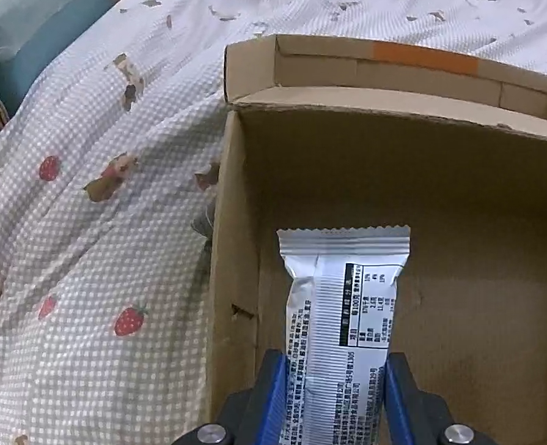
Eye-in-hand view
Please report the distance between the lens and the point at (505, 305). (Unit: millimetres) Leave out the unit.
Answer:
216
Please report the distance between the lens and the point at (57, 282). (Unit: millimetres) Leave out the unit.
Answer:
282
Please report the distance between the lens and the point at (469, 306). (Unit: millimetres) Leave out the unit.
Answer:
218
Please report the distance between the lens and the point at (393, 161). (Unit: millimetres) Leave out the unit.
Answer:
191
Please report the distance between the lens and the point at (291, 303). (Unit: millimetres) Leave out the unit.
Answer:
118
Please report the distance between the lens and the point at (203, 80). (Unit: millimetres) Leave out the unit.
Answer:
379
